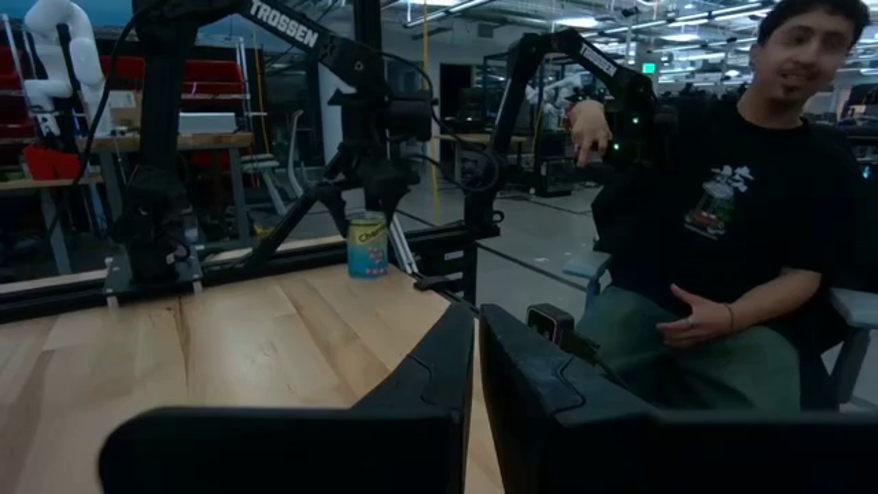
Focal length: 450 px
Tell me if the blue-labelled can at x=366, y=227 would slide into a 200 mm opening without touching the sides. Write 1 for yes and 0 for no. 1
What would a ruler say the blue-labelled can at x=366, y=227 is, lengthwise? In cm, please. Estimated 10.5 cm.
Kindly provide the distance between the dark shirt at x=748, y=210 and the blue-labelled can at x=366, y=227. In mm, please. Straight line: 631 mm.
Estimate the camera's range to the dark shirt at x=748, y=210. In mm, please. Looks like 736 mm.
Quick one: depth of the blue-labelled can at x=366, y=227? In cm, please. That's 68.7 cm.
